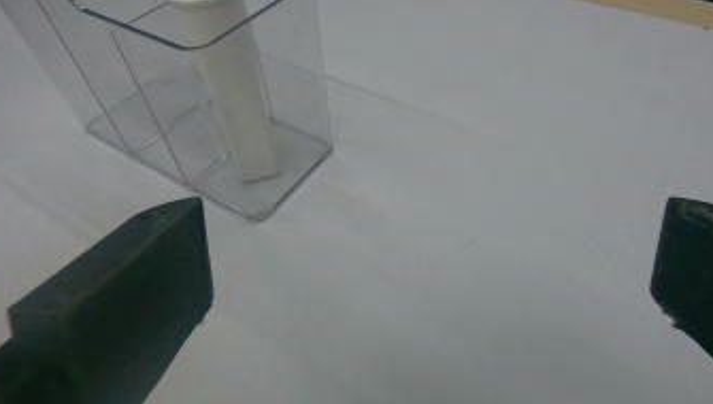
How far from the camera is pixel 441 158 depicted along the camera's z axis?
22.3cm

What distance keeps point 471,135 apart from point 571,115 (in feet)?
0.18

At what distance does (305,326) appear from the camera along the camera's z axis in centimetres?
17.3

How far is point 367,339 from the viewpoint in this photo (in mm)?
168

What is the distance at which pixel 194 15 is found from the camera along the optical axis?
156mm

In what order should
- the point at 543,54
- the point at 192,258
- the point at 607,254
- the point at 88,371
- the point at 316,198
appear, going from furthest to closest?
the point at 543,54
the point at 316,198
the point at 607,254
the point at 192,258
the point at 88,371

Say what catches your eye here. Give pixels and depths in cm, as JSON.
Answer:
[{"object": "bin", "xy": [288, 88], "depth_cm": 17.8}, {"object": "cylinder", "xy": [222, 69], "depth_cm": 14.8}]

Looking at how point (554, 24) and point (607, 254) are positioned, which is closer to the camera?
point (607, 254)

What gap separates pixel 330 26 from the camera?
0.31m

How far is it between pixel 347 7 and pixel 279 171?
0.602ft

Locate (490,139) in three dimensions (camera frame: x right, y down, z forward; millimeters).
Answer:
(68, -32, 229)

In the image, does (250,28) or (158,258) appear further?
(250,28)

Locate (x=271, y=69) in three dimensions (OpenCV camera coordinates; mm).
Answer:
(-30, -48, 165)

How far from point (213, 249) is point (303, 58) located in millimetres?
87

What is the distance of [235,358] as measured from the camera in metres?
0.17

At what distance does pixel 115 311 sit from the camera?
0.212ft

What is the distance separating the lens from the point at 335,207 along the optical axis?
0.21m

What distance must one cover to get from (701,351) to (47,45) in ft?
0.90
